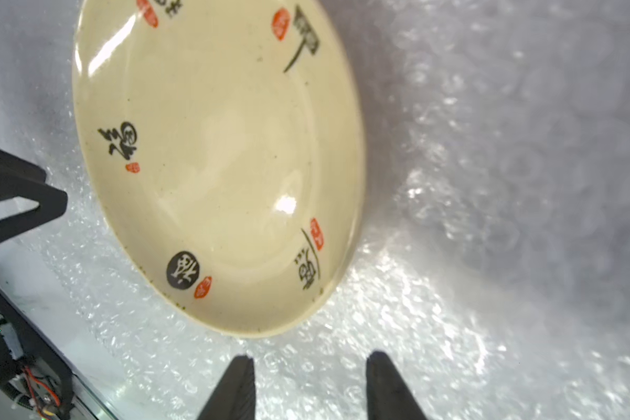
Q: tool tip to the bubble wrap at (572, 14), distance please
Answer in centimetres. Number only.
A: 10.9
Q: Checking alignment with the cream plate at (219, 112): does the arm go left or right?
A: left
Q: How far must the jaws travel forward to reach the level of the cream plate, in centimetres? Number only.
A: 7.6
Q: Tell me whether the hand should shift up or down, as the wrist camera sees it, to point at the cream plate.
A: up
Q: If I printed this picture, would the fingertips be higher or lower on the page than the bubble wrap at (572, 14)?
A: lower
